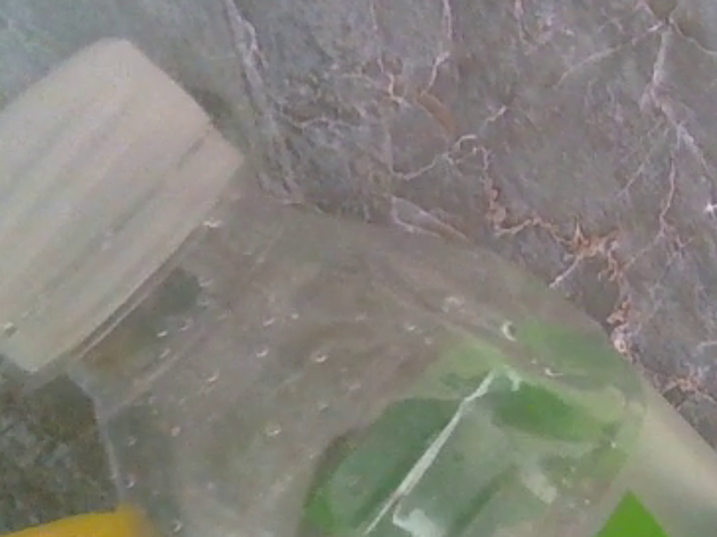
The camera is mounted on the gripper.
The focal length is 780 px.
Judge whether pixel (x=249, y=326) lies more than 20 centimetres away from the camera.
No.
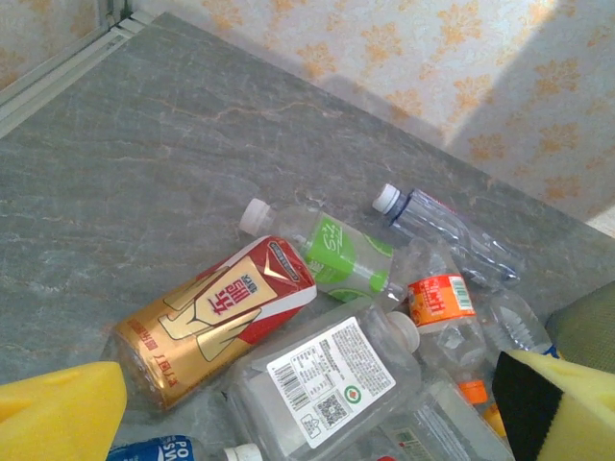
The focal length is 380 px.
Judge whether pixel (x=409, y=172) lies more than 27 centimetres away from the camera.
Yes.
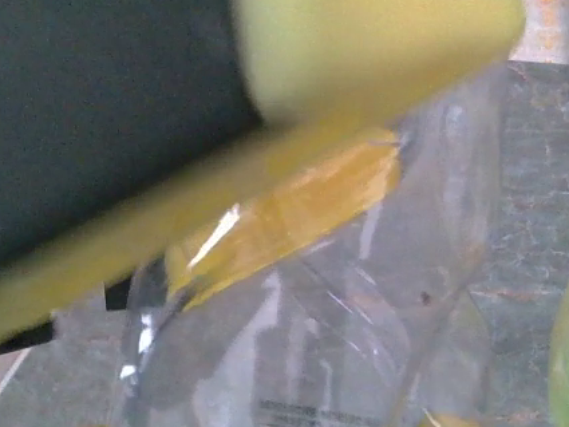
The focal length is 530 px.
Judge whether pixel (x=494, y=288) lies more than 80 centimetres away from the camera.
No.
